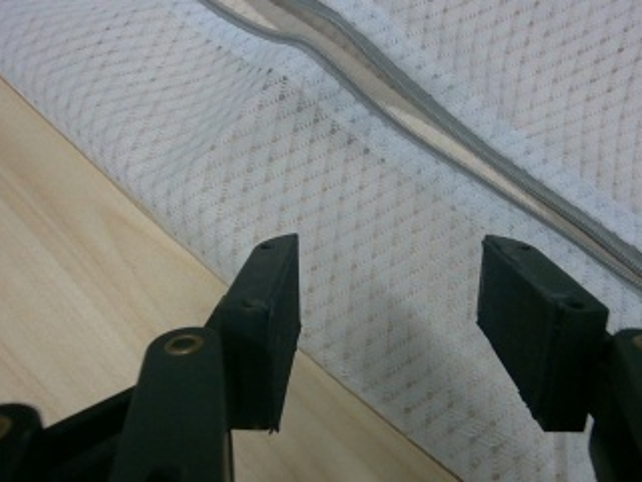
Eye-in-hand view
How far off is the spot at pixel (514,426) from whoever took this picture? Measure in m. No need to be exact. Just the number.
0.12
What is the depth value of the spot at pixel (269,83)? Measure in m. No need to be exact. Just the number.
0.17
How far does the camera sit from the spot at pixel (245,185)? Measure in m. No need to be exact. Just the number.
0.15
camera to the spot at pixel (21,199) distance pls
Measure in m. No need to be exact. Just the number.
0.16
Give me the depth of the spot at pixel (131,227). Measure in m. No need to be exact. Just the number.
0.15
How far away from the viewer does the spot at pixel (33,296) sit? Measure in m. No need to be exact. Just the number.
0.15
